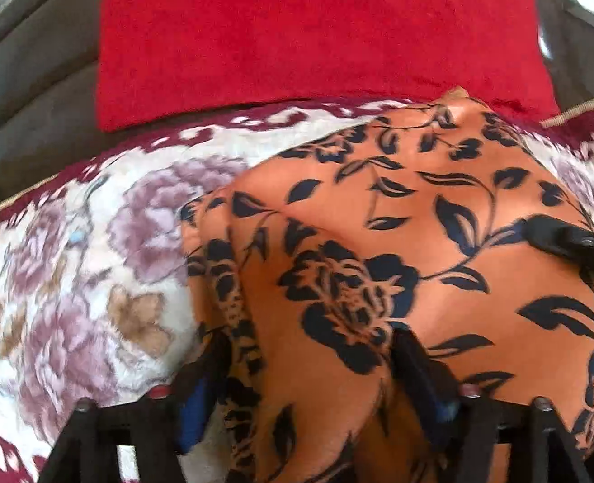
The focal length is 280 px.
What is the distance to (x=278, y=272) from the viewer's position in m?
0.118

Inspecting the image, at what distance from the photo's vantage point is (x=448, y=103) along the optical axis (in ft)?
0.564

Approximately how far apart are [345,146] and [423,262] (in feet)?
0.303

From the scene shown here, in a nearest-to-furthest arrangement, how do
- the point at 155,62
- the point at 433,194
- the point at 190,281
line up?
the point at 433,194 → the point at 190,281 → the point at 155,62

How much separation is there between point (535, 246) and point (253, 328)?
0.139 meters

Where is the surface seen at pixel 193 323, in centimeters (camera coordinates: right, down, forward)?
(-6.5, 5.0, 15.9)

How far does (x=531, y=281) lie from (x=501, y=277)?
1.6 centimetres

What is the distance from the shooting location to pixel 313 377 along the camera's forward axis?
8.0cm

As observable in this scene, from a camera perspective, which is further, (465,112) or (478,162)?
(465,112)

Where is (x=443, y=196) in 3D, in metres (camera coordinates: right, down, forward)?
(0.076, -0.025, 0.129)

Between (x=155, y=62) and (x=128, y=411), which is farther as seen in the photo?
(x=155, y=62)

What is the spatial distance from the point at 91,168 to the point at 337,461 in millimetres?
376

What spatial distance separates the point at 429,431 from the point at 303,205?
0.395ft

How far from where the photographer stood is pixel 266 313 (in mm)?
110

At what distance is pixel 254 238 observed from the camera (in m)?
0.134

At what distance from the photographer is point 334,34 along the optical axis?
0.305 meters

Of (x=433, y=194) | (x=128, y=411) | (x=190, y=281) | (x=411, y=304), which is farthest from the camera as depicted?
(x=190, y=281)

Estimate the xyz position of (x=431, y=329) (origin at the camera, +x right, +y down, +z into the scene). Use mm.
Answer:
(55, 36, 99)

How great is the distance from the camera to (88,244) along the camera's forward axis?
191mm

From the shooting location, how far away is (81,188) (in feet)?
0.804

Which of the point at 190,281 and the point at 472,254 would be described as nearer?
the point at 472,254

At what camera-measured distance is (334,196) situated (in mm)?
147
